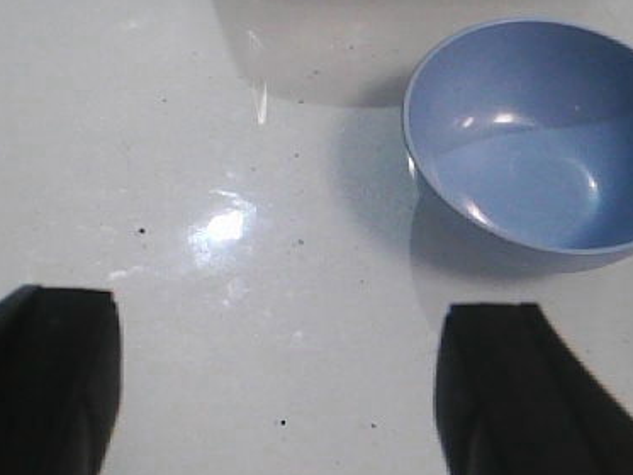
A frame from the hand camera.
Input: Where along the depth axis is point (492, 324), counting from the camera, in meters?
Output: It's about 0.107 m away.
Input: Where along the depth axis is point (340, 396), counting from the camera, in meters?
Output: 0.370 m or so.
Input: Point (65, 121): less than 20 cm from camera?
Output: no
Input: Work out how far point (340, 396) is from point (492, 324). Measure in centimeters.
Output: ~27.0 cm
